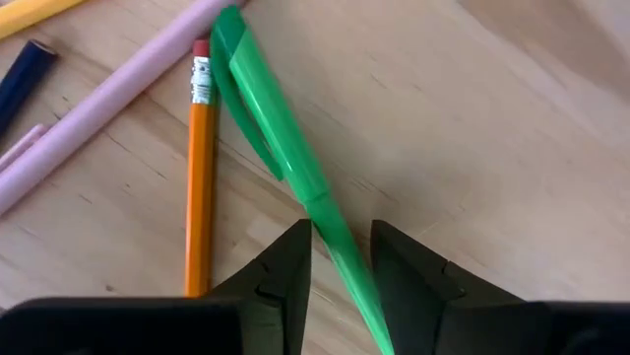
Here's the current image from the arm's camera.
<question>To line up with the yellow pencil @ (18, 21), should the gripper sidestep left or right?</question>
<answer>left</answer>
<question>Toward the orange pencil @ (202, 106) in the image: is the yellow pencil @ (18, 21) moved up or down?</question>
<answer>down</answer>
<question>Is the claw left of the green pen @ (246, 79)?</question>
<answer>no</answer>
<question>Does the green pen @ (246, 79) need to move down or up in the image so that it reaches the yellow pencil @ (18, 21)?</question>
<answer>up</answer>
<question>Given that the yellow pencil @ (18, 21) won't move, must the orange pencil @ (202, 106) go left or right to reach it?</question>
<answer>left</answer>
